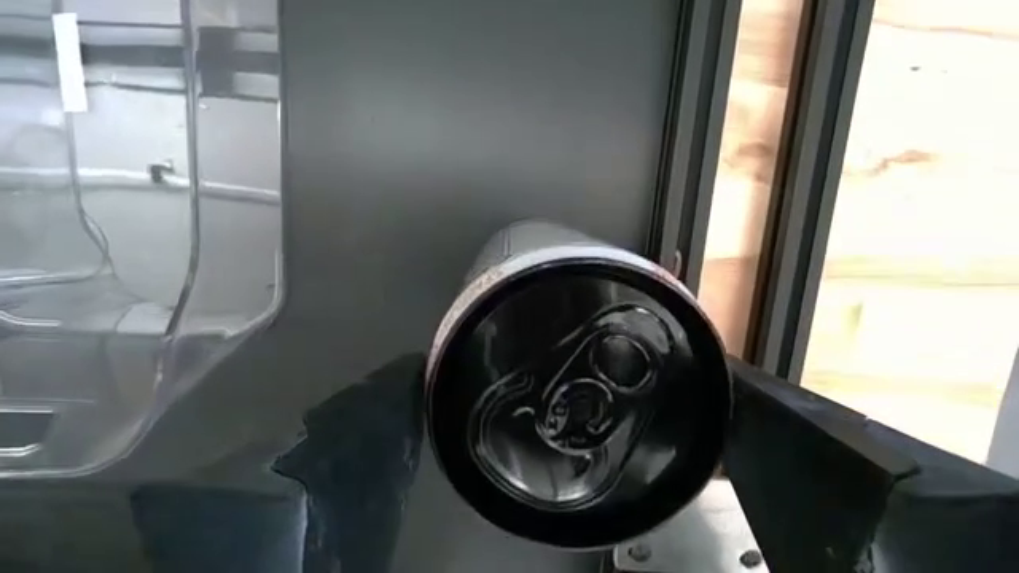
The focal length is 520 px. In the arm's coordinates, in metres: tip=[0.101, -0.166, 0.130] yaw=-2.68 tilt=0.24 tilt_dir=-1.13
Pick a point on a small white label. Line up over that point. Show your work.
Small white label: pixel (72, 58)
Spot straight below the gripper: (567, 379)
Offset right in the image ≈ -0.205 m
Offset up in the image ≈ 0.105 m
Image right, in the arm's axes = (cos(yaw), sin(yaw)) = (cos(-2.68), sin(-2.68)) = (-0.895, -0.445)
Image up, in the arm's axes = (-sin(yaw), cos(yaw)) = (0.445, -0.895)
Move = offset right × image right + offset up × image up = -0.205 × (-0.895, -0.445) + 0.105 × (0.445, -0.895) = (0.230, -0.003) m
Target = tip + move = (0.101, -0.166) + (0.230, -0.003) = (0.331, -0.169) m
Length of the move = √(0.230² + (-0.003)²) = 0.230 m
Lined up already (within 0.02 m)? 0.230 ≥ 0.02, so no
